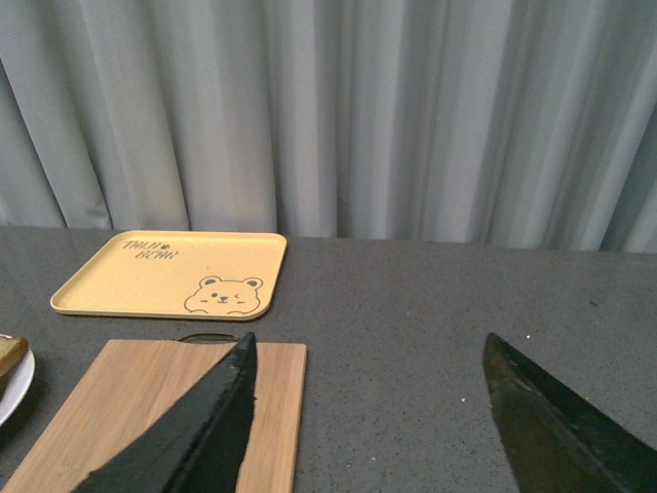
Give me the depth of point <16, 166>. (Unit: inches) 27.6 inches
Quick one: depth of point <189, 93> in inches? 24.5 inches
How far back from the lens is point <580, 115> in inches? 23.9 inches
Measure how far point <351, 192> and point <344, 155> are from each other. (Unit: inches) 2.7 inches
